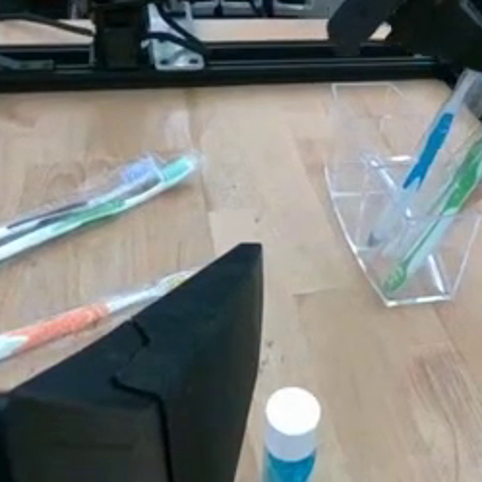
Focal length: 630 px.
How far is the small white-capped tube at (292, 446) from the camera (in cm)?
25.9
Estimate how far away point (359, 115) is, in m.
0.647
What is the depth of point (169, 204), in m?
0.499
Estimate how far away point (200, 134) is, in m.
0.587
